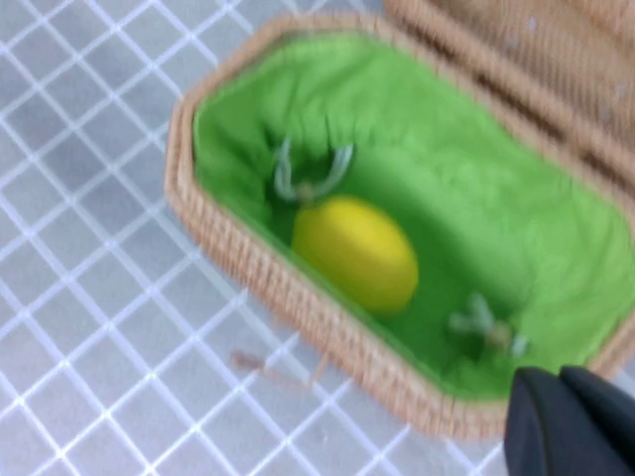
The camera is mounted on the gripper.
the fruit located at (354,254) depth (from camera) ... 40.8 cm
pixel (215,225) z distance from camera ... 34.2 cm
closest to lens, pixel (577,461) or pixel (473,347) ... pixel (577,461)
pixel (487,280) z distance from camera ... 41.6 cm
